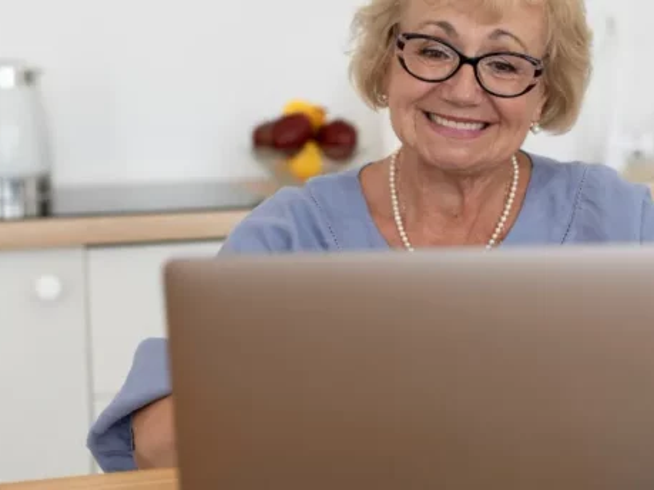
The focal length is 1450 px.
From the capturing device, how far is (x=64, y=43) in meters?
2.63

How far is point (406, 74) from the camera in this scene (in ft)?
5.03

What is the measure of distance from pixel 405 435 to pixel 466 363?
0.17 feet

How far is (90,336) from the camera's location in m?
2.21

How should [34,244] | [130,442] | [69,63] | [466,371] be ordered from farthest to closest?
1. [69,63]
2. [34,244]
3. [130,442]
4. [466,371]

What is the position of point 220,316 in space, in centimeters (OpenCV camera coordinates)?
(-5, 4, 73)

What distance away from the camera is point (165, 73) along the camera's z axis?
8.82 ft

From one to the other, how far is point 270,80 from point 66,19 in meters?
0.39

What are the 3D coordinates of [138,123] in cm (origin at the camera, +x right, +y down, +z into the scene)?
(-35, -23, 269)

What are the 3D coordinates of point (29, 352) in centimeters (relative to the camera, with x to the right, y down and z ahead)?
(-45, 16, 218)

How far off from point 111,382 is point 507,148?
2.97ft

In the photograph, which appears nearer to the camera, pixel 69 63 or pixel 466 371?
pixel 466 371

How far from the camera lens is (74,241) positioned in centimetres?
217

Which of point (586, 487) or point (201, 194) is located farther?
point (201, 194)

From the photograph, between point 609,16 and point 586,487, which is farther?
point 609,16

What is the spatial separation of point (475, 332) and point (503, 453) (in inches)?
2.8

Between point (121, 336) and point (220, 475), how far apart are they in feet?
4.87

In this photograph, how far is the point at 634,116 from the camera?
2931 millimetres

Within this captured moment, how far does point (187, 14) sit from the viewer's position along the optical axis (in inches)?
106

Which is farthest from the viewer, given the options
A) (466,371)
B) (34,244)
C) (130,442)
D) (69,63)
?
(69,63)

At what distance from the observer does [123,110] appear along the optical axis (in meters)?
2.68

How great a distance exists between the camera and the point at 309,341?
28.7 inches

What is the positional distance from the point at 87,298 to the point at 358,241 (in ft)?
2.52
